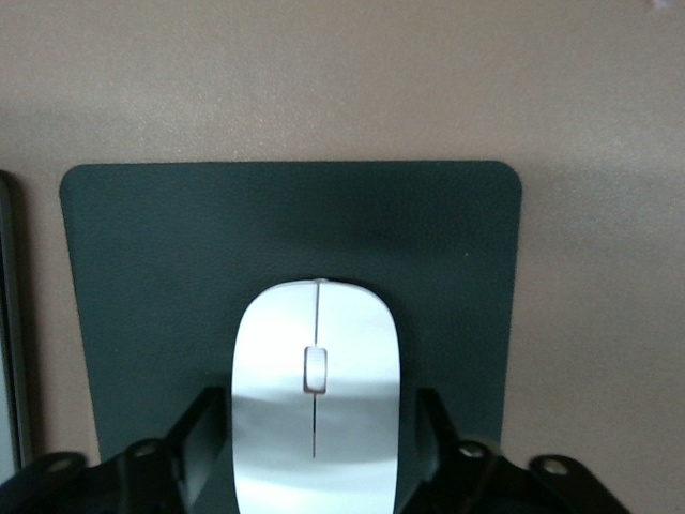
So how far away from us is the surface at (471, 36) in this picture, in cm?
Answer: 13.6 centimeters
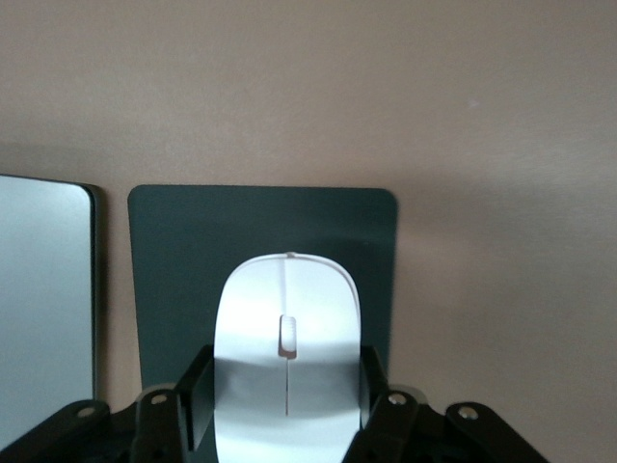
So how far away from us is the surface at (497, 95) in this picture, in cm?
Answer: 20.9 centimeters
